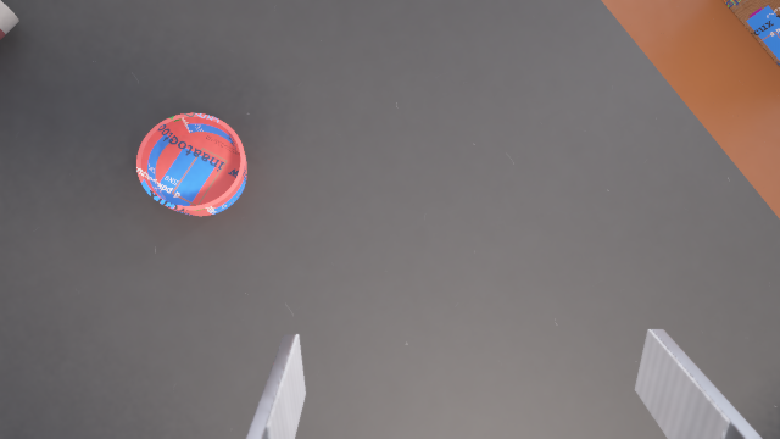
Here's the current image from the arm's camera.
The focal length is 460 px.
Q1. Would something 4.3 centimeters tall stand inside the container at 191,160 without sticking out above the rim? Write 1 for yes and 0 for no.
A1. 0

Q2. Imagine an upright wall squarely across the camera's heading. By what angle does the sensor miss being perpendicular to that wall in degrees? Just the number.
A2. 15

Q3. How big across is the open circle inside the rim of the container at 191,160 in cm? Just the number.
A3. 6.9

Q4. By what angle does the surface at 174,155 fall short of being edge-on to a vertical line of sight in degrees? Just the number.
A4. 90

